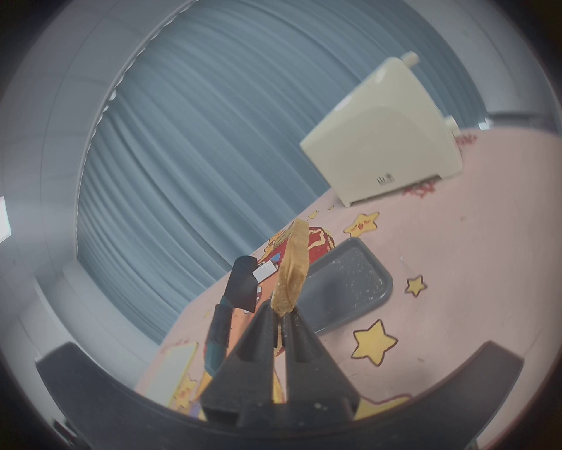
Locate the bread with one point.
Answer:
(294, 266)

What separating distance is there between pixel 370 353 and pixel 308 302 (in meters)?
0.09

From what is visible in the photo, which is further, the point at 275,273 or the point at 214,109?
the point at 214,109

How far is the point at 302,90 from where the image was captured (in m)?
0.77

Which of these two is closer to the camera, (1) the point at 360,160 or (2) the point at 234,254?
(1) the point at 360,160

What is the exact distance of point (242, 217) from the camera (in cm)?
105.2

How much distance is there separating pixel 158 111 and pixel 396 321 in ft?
5.11

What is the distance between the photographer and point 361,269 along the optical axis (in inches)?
5.82

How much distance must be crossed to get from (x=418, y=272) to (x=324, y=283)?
10.5 cm

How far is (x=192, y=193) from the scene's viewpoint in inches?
39.58

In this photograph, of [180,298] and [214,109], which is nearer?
[214,109]

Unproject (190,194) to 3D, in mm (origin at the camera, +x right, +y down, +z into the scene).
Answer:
(-667, -221, 1008)

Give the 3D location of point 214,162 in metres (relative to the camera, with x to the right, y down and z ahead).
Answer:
(-0.441, -0.419, 0.928)

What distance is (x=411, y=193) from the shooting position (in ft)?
0.57

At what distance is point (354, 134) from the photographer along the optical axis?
0.627 feet

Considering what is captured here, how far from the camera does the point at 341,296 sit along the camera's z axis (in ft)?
0.47

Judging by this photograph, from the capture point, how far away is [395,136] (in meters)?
0.16

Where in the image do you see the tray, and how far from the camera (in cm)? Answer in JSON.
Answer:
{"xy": [346, 288], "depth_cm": 14.6}

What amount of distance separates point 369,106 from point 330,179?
0.488 feet
